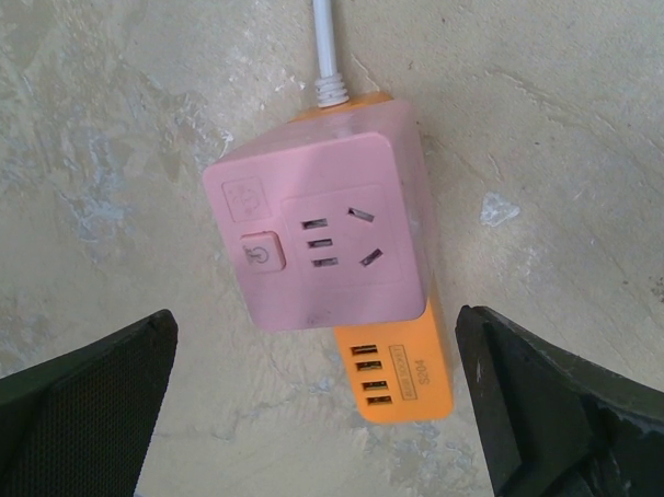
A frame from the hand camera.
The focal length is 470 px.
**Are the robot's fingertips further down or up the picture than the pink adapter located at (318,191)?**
Down.

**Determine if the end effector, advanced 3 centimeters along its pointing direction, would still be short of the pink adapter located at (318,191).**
No.

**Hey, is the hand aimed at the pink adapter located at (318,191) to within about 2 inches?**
Yes.

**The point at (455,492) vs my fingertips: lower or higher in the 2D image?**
Lower.

